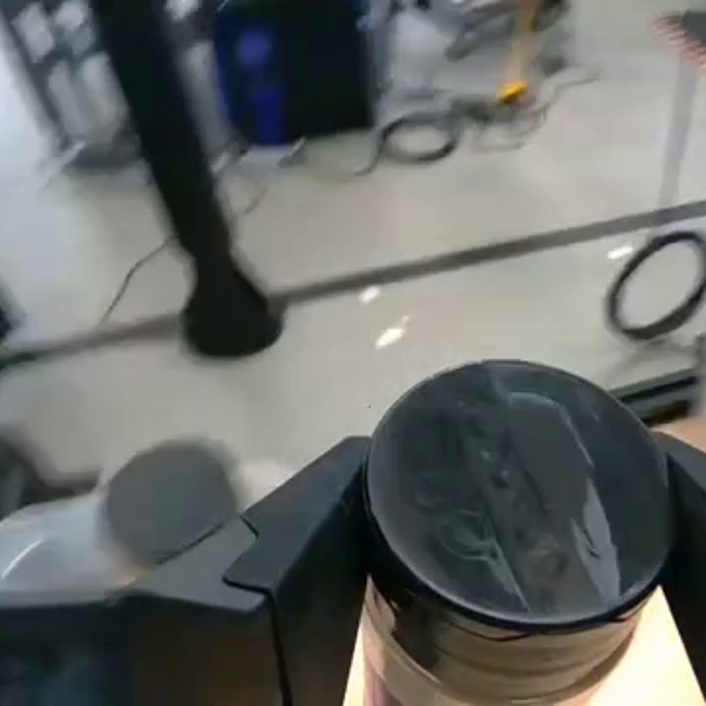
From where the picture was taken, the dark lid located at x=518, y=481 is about 0.088 meters away.
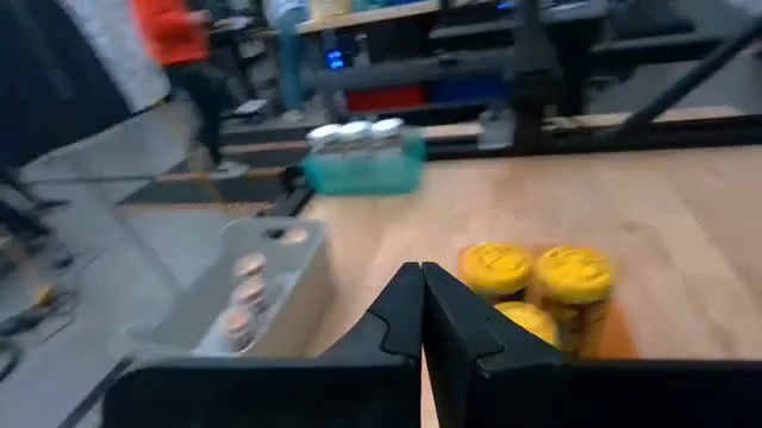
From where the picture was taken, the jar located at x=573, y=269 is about 0.264 meters away.
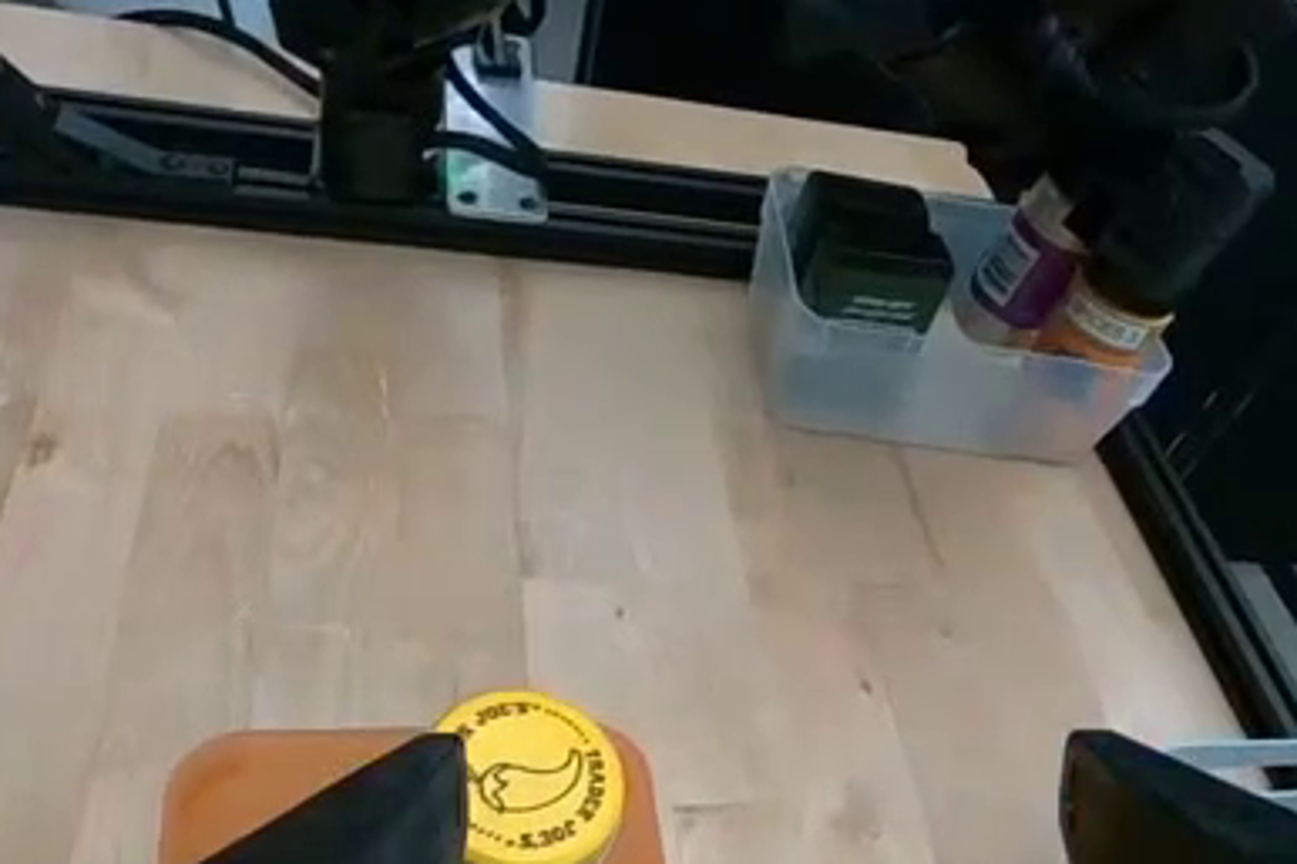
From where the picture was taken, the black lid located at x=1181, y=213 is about 0.415 meters away.
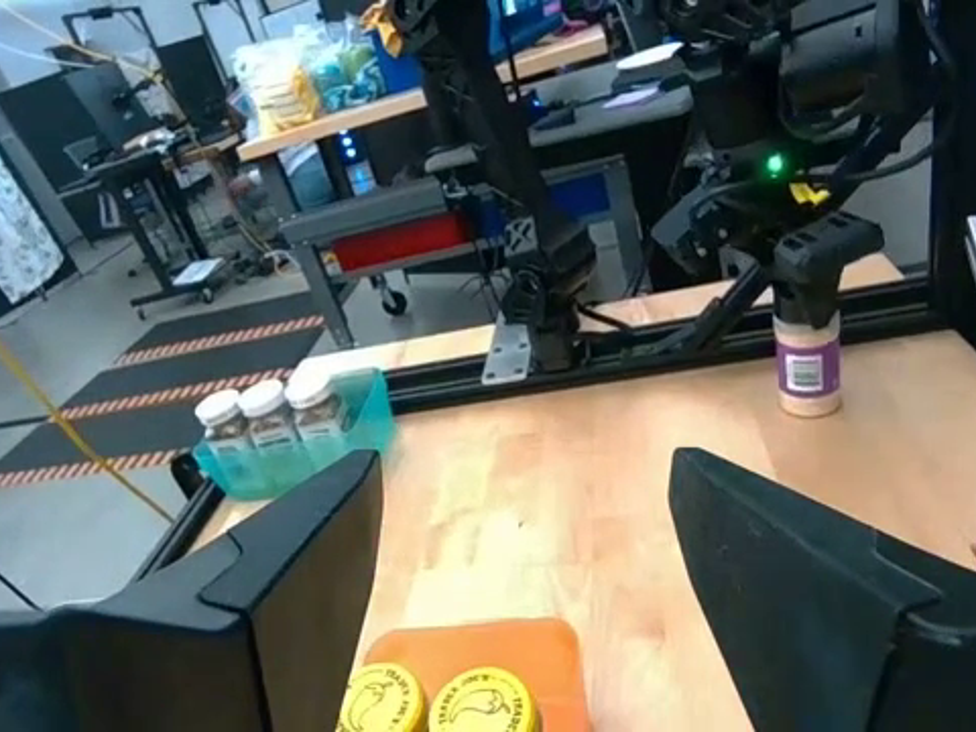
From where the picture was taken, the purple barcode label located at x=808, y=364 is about 0.527 meters away.
